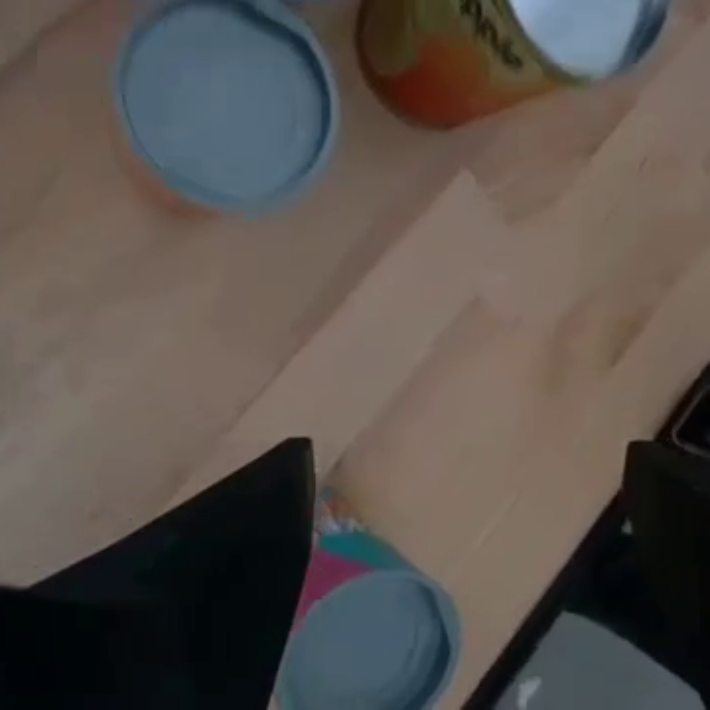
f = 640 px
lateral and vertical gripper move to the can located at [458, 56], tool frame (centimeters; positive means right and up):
0.2, 7.8
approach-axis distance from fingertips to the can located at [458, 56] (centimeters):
13.0
